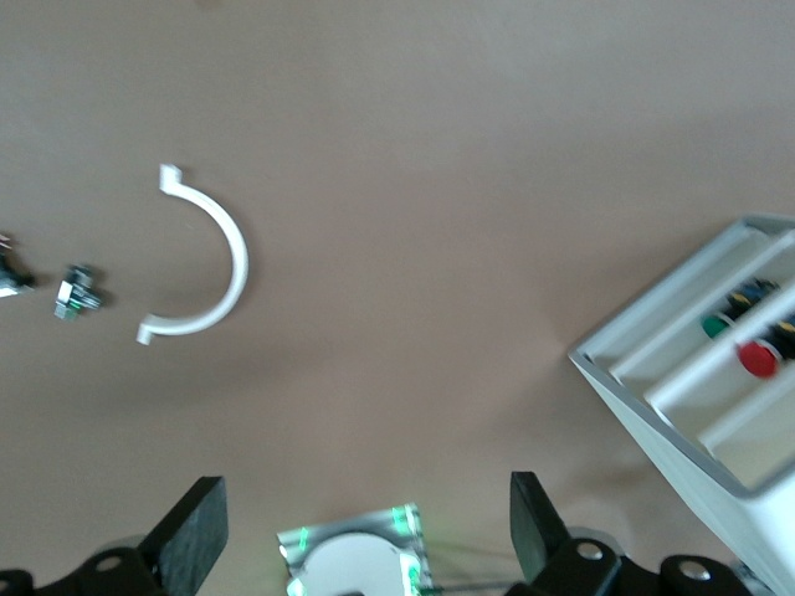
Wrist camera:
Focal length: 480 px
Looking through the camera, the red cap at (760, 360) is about 44.7 cm away.
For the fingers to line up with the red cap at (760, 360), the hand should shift 34.6 cm right.
